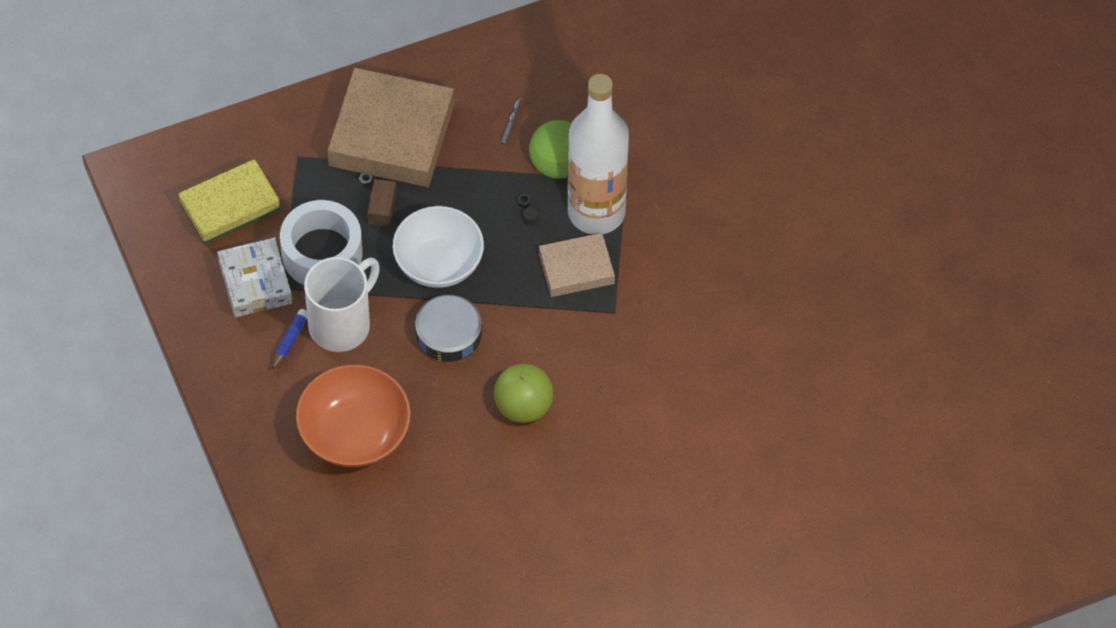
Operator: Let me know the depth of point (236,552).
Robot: Approximately 584 centimeters
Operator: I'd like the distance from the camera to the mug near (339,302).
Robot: Approximately 515 centimeters
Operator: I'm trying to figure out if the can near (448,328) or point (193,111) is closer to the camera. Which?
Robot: The can near (448,328)
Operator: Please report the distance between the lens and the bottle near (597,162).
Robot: Approximately 505 centimeters
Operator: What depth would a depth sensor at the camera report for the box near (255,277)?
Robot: Approximately 514 centimeters
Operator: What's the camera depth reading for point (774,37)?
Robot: Approximately 537 centimeters
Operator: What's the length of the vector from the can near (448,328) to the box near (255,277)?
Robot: Approximately 26 centimeters
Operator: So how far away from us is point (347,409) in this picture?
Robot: Approximately 507 centimeters
